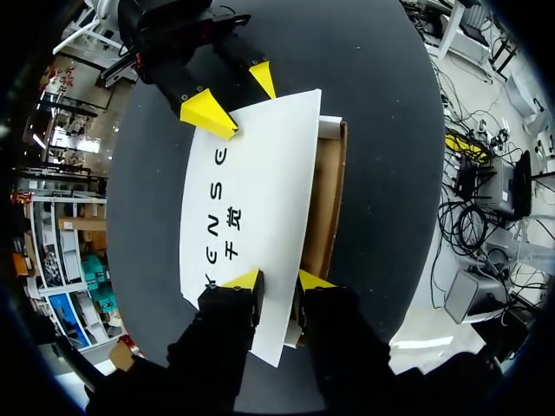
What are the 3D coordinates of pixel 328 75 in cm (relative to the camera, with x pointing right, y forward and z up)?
(5.3, 15.7, 13.8)

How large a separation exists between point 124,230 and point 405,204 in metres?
0.486

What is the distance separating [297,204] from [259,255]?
0.138ft

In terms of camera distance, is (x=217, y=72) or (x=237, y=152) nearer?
(x=237, y=152)

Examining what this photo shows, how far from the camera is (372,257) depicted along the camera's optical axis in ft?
0.476

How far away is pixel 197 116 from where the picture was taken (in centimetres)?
9.6

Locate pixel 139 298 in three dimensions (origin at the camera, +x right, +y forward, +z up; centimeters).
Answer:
(-32.2, 28.7, -21.9)

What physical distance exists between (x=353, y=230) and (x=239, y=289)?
11.2 cm

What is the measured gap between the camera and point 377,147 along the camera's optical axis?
14.4 centimetres

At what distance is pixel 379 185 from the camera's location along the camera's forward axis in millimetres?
144

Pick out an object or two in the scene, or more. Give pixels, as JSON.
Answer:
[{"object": "brown inner wall", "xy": [325, 209]}]

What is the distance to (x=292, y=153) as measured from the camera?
4.00 inches

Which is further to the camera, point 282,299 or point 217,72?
point 217,72

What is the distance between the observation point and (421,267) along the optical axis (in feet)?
0.418

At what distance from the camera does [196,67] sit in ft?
0.749

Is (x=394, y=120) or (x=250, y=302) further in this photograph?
(x=394, y=120)

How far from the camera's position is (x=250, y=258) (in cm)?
11.5

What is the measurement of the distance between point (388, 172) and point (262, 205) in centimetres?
11.6
